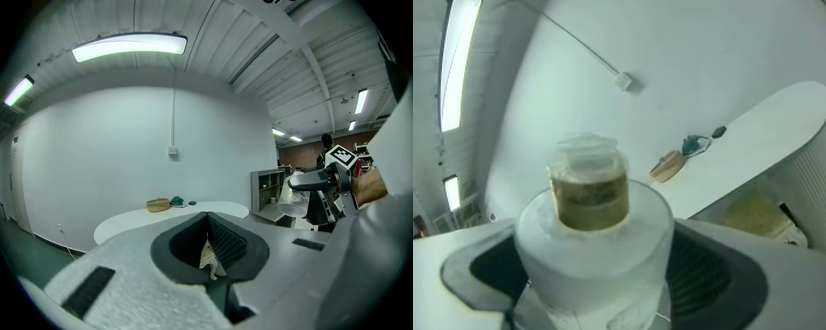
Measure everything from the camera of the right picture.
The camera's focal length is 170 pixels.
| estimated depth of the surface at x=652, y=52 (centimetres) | 84 |
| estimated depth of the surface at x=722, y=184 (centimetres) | 55 |
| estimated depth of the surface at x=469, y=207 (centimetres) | 318 |
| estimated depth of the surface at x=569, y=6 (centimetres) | 84 |
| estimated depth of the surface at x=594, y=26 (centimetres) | 86 |
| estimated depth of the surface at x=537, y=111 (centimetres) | 136 |
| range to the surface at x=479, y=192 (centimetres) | 304 |
